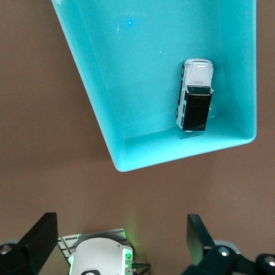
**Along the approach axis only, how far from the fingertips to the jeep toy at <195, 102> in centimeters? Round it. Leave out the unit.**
23

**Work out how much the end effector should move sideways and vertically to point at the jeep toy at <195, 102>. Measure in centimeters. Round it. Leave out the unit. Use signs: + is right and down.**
[11, -10]

